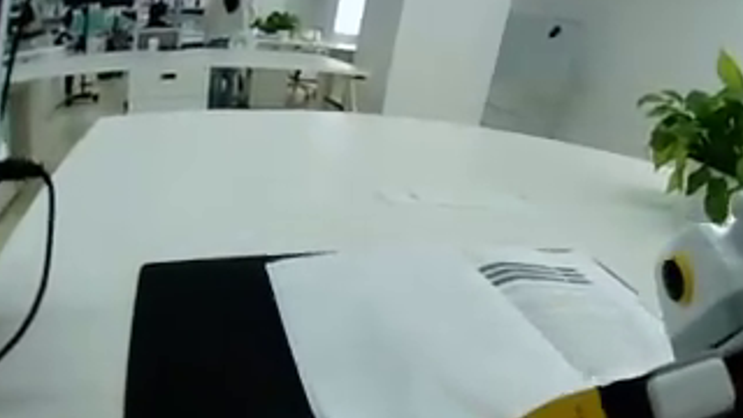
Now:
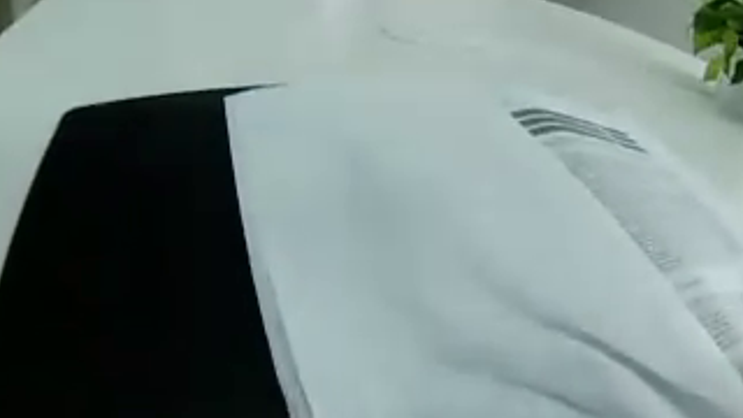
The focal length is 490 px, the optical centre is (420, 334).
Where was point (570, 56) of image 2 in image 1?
[535, 198]
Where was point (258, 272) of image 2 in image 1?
[310, 394]
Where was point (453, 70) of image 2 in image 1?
[435, 230]
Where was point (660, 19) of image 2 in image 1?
[625, 137]
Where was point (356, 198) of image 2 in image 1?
[369, 344]
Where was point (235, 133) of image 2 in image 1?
[279, 293]
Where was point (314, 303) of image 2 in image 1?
[347, 412]
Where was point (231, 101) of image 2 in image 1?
[271, 266]
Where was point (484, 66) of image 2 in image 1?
[460, 221]
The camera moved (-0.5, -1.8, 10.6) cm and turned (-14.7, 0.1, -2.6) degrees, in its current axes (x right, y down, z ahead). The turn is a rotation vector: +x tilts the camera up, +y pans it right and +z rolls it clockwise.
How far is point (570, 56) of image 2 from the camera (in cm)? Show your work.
Same point in image 1: (535, 198)
Lens distortion: too large to triangulate
Depth by eye ≈ 55.6 cm
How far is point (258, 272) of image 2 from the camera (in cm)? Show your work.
Same point in image 1: (310, 394)
Lens distortion: too large to triangulate
Depth by eye ≈ 17.7 cm
